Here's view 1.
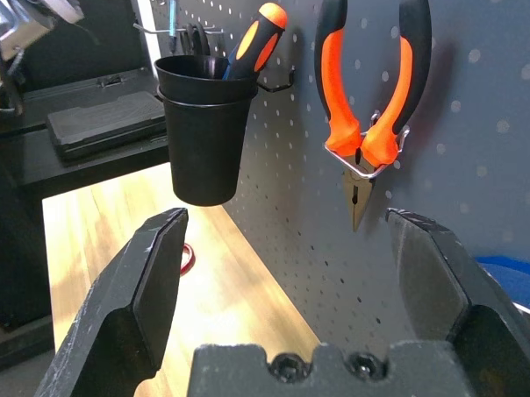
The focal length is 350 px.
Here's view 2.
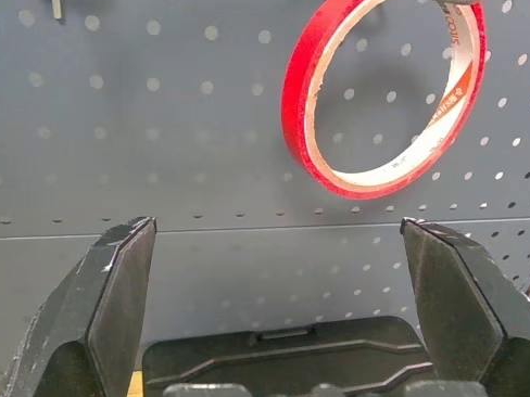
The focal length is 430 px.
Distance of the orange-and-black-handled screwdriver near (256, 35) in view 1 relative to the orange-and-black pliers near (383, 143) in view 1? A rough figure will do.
Close to 128 millimetres.

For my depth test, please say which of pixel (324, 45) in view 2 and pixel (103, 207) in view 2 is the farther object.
My answer is pixel (103, 207) in view 2.

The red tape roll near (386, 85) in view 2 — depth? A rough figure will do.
230 millimetres from the camera.

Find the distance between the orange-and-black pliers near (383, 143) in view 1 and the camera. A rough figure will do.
The depth is 196 millimetres.

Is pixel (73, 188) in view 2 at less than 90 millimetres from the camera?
no

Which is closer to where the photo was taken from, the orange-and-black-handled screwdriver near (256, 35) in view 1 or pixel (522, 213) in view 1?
Looks like pixel (522, 213) in view 1.

